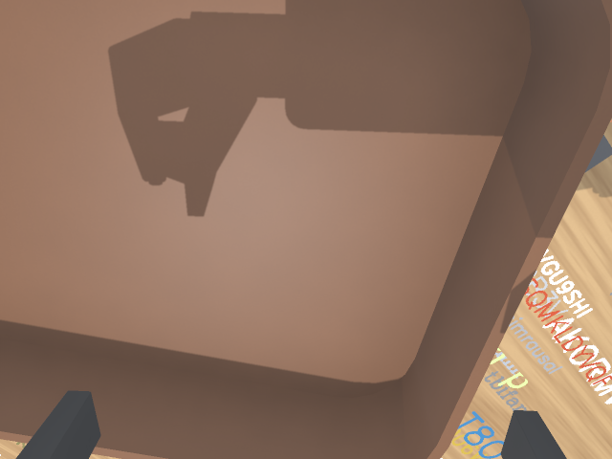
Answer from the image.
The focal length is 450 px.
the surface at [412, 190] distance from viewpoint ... 171mm
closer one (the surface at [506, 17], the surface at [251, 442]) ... the surface at [506, 17]
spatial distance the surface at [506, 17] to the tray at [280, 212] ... 101mm
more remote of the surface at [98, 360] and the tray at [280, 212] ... the surface at [98, 360]
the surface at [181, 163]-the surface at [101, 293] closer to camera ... the surface at [181, 163]
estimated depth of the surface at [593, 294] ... 192mm
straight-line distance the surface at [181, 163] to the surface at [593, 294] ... 178mm
